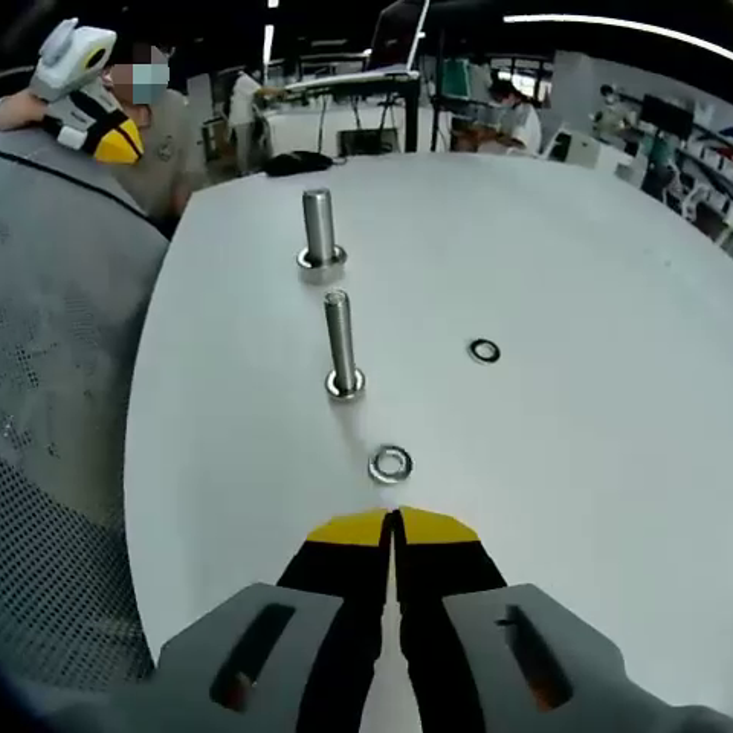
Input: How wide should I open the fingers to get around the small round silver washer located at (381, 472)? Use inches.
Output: 0.8 inches.
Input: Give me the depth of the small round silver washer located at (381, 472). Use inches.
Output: 5.5 inches.
